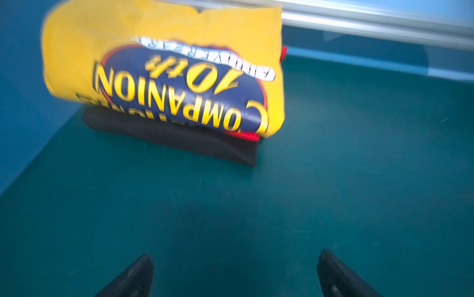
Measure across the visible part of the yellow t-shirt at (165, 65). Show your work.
Actual size ~ 22.4 cm
Endpoints: (43, 57), (281, 73)
Size in the image = sqrt((281 - 43)**2 + (73 - 57)**2) = 239 px
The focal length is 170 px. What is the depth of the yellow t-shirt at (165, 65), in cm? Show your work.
Distance = focal length * actual size / size in the image = 170 * 22.4 / 239 = 15.9 cm
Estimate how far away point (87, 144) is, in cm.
20.2
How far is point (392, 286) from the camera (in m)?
0.15
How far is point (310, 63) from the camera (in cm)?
33.2
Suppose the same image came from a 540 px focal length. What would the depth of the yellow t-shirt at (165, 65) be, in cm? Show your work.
Distance = focal length * actual size / size in the image = 540 * 22.4 / 239 = 50.6 cm
